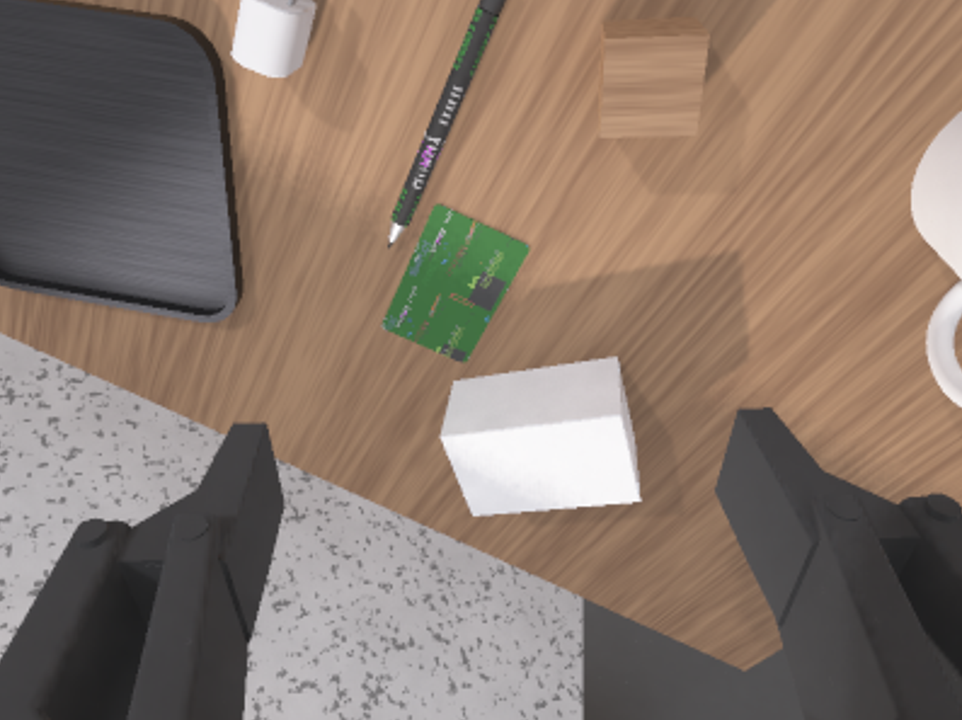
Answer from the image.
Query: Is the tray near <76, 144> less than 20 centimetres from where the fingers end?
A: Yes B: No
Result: B
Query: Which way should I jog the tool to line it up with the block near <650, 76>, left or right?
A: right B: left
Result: A
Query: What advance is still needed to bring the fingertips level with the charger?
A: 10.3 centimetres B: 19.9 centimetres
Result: B
